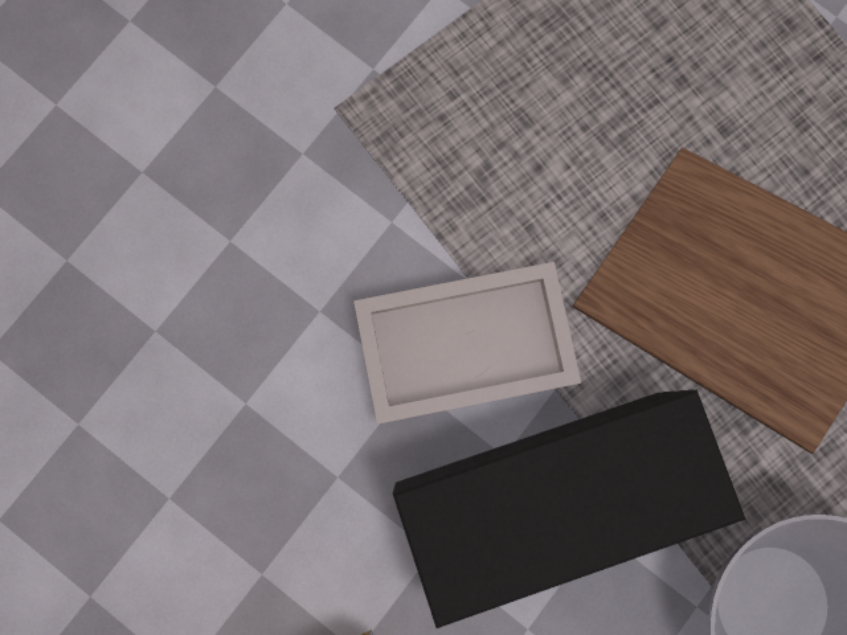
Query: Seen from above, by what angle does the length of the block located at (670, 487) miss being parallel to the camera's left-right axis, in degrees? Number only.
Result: 19
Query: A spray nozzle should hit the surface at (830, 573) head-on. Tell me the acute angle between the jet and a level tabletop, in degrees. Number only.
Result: 26
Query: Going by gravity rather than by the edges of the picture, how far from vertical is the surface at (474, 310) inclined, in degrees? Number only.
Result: 90
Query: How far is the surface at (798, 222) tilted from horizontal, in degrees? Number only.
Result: 14
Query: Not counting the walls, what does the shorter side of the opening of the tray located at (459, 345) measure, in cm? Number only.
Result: 4
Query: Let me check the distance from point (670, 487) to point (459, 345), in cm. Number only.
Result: 10
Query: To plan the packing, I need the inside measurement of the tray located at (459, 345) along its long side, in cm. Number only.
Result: 7
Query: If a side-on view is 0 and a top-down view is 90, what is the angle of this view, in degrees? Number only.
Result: 83
